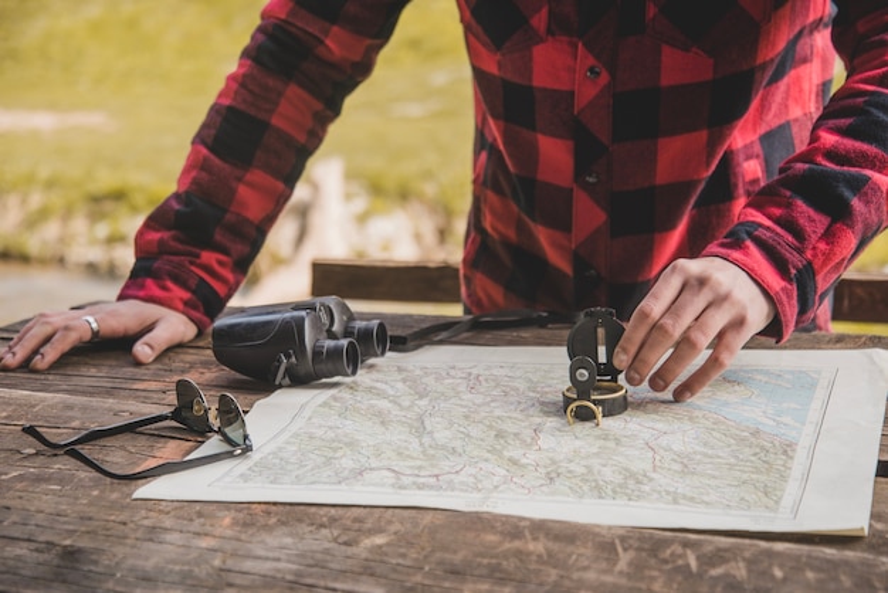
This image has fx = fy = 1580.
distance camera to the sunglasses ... 1.20 m.
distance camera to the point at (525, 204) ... 1.64 m.
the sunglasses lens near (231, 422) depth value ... 1.16 m.
